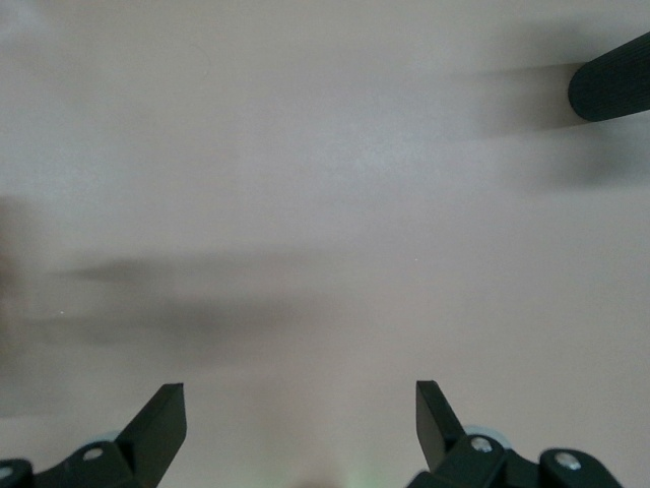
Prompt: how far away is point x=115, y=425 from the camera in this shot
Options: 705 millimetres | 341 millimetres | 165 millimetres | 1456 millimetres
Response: 705 millimetres

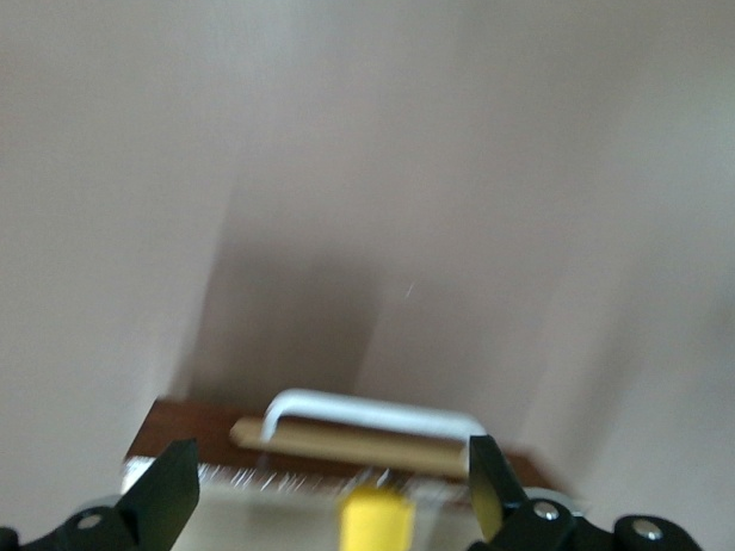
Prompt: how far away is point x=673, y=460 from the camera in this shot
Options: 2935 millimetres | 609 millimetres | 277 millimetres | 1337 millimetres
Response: 609 millimetres

